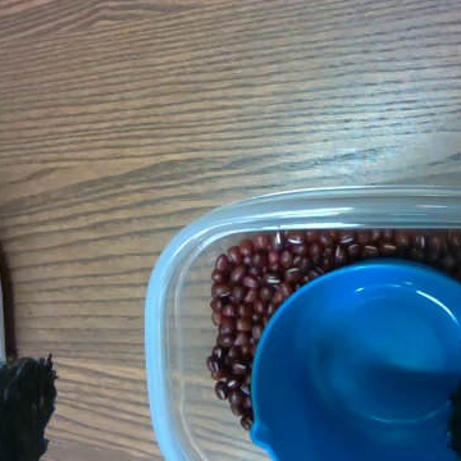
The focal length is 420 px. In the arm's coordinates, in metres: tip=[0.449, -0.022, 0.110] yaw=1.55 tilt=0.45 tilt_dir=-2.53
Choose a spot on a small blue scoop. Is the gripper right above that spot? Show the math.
Small blue scoop: at (363, 356)
Where the gripper would land: (298, 322)
Gap right in the image ~ 0.021 m
Gap up in the image ~ -0.016 m
Image right, in the arm's axes = (cos(yaw), sin(yaw)) = (cos(1.55), sin(1.55)) = (0.021, 1.000)
Image up, in the arm's axes = (-sin(yaw), cos(yaw)) = (-1.000, 0.021)
Move = gap right * image right + gap up * image up = 0.021 * (0.021, 1.000) + (-0.016) * (-1.000, 0.021) = (0.016, 0.021) m
New position = tip + move = (0.449, -0.022) + (0.016, 0.021) = (0.465, -0.001) m
Distance to move = sqrt(0.016**2 + 0.021**2) = 0.026 m
Lined up (within 0.02 m)? 0.026 >= 0.02, so no
